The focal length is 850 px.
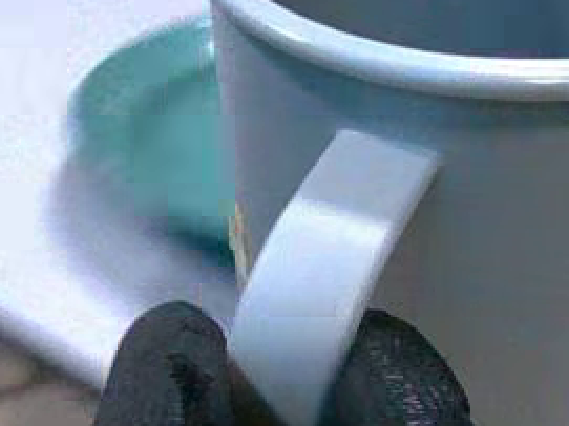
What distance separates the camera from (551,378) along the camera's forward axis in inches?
4.76

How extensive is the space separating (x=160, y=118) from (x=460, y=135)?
302 millimetres

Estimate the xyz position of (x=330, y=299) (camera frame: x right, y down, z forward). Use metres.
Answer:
(0.004, 0.008, 0.078)

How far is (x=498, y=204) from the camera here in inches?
3.65

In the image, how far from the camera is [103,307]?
0.296 meters

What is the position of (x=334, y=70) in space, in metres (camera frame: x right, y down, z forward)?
(0.005, -0.014, 0.088)

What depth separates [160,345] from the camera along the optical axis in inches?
3.02

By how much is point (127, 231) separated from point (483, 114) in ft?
0.851

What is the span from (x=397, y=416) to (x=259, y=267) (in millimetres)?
20

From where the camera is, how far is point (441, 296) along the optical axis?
0.103 m

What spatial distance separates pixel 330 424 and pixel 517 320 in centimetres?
4.3

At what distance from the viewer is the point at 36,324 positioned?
0.290 metres

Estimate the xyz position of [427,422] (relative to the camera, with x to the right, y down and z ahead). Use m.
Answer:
(0.011, 0.017, 0.068)

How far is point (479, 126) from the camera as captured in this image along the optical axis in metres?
0.087

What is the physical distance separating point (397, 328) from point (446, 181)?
1.7 centimetres

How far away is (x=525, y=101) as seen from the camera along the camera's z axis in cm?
8.4

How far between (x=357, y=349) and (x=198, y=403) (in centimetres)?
1.7

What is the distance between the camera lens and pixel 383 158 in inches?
3.51
